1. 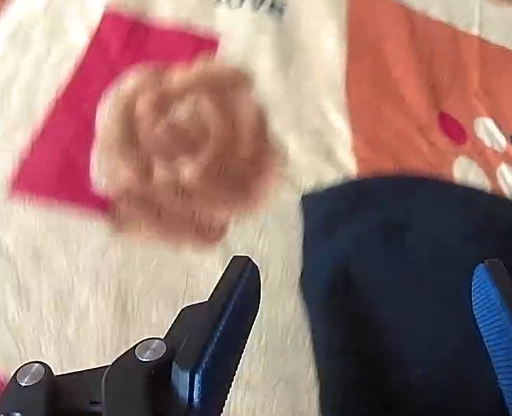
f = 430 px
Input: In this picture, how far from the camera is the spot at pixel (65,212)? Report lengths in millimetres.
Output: About 190 mm.
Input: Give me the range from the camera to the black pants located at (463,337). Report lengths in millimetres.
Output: About 151 mm.
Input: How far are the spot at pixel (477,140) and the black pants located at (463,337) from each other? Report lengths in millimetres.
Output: About 197 mm.
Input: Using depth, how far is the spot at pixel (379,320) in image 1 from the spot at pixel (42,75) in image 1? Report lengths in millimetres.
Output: About 229 mm.
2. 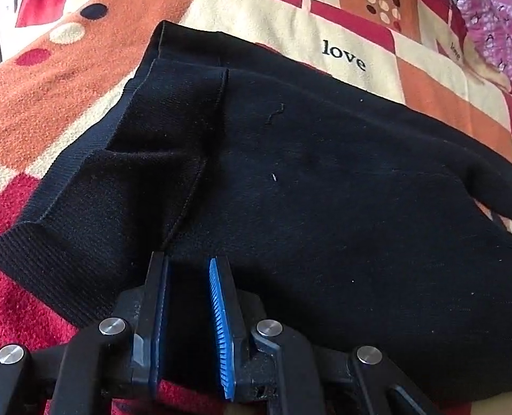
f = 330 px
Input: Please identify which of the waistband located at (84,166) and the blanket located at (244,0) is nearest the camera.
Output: The waistband.
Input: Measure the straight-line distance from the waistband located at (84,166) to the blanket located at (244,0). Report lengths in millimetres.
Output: About 317 mm.
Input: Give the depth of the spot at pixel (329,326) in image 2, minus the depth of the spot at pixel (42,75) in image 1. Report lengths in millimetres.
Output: -106 mm.
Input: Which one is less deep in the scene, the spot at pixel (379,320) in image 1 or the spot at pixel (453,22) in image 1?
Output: The spot at pixel (379,320) in image 1.
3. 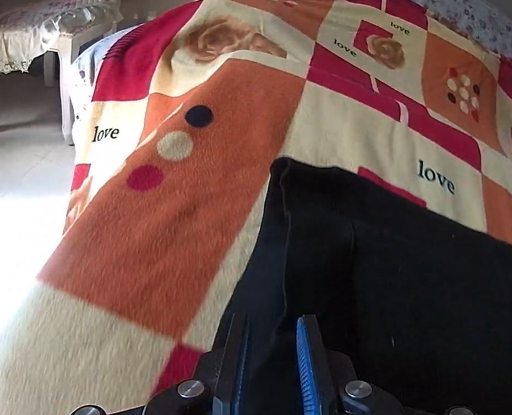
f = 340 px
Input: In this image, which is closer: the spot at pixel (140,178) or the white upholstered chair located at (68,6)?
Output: The spot at pixel (140,178).
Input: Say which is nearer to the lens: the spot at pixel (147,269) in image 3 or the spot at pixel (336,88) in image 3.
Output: The spot at pixel (147,269) in image 3.
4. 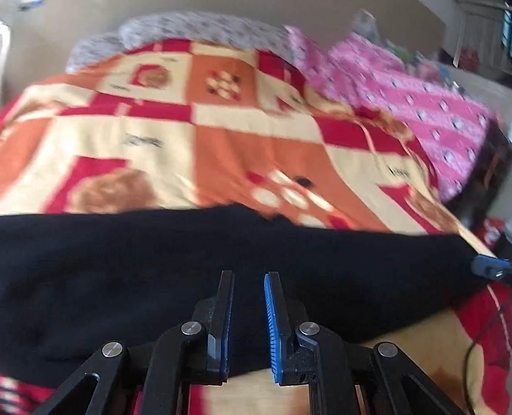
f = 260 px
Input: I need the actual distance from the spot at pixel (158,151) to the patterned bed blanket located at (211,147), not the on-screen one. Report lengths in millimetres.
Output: About 81 mm.
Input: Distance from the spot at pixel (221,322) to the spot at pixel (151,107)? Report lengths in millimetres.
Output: About 434 mm.
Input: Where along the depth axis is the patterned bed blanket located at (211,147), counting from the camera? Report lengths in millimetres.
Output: About 387 mm.
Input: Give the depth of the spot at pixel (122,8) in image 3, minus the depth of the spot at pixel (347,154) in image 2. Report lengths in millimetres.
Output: 1083 mm.
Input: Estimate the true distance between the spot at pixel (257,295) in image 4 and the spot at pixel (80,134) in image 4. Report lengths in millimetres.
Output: About 371 mm.
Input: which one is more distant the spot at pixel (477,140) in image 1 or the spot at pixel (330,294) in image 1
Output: The spot at pixel (477,140) in image 1.
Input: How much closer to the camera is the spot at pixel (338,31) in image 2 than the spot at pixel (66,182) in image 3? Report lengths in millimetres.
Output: 668 mm.
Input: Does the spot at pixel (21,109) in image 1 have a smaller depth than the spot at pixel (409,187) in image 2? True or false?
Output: False.
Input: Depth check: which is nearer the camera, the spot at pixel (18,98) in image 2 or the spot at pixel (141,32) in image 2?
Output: The spot at pixel (18,98) in image 2.
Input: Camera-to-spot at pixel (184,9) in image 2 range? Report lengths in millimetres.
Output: About 308 mm.
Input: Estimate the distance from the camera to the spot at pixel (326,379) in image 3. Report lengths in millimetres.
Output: About 78 mm.
